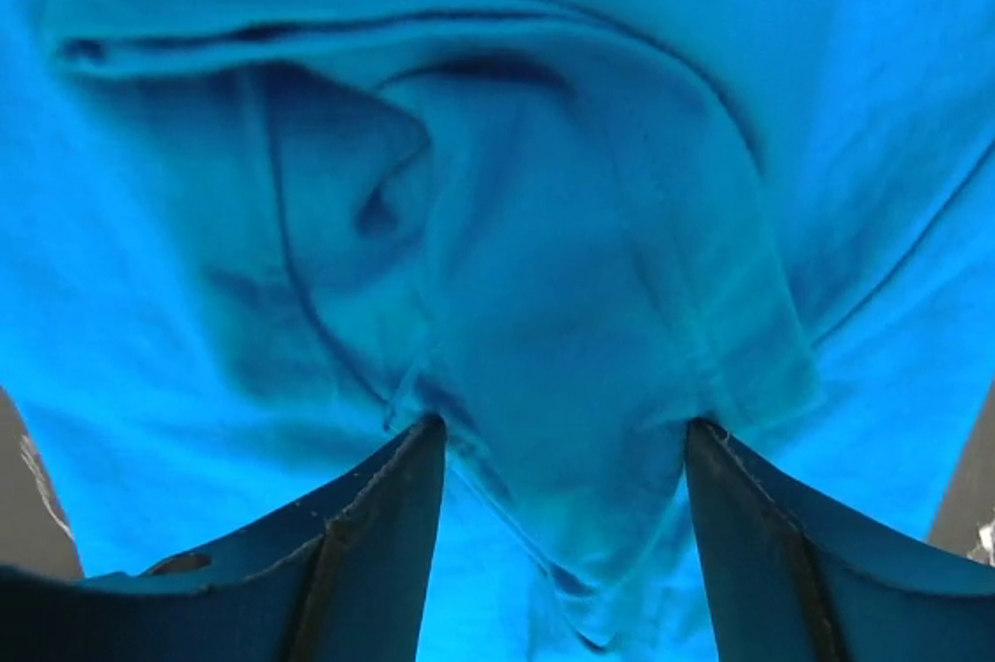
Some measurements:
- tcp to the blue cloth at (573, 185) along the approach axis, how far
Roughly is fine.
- 3 cm
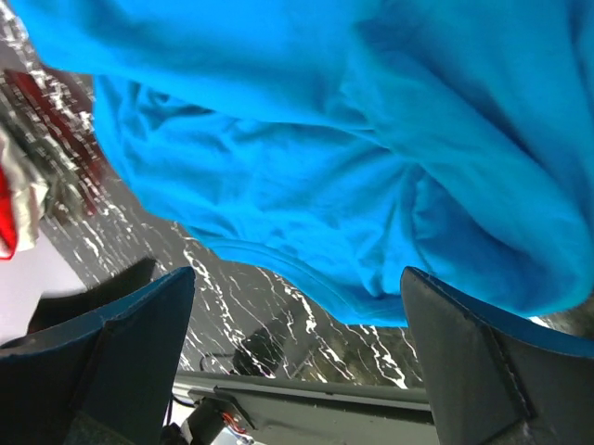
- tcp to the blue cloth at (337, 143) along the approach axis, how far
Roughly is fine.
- 10 cm
